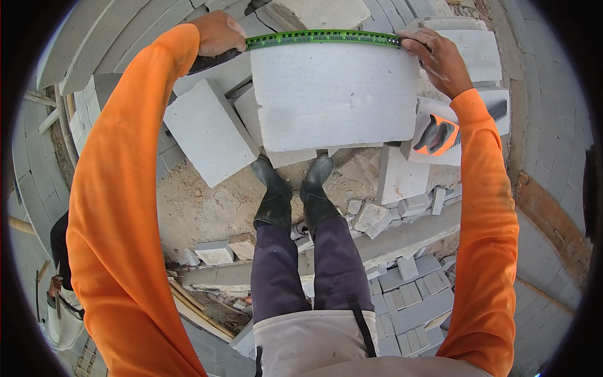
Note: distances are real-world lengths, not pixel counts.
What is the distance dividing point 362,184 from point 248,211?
69.0cm

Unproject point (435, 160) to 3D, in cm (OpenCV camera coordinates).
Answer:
(42.3, -10.8, 51.3)

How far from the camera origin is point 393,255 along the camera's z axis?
43.62 inches

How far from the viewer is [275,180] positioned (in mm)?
932

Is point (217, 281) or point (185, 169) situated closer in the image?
point (185, 169)

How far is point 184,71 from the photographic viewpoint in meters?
0.16

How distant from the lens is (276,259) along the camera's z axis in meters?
0.57

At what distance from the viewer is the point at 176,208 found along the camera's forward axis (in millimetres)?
1083

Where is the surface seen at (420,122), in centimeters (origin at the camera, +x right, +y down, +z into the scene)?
(32.3, -19.8, 44.1)

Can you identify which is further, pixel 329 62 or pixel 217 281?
pixel 217 281

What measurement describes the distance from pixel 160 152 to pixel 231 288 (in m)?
1.04

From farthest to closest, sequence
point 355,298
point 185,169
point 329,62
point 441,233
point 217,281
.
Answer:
point 217,281, point 441,233, point 185,169, point 355,298, point 329,62

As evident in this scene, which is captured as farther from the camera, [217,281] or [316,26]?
[217,281]

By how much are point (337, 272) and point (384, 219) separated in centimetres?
78.2

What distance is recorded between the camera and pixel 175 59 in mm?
121

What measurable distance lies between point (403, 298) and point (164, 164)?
5.831 ft

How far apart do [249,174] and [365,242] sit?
84.7 cm

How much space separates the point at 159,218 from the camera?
44.17 inches

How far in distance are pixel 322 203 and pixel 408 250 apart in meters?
0.75

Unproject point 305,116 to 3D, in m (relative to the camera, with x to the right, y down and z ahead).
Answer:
(0.002, -0.124, 0.296)

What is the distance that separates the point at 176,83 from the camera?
1.528 ft

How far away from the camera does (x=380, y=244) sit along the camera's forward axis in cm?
115.3

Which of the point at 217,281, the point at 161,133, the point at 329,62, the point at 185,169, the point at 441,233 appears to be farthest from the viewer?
the point at 217,281
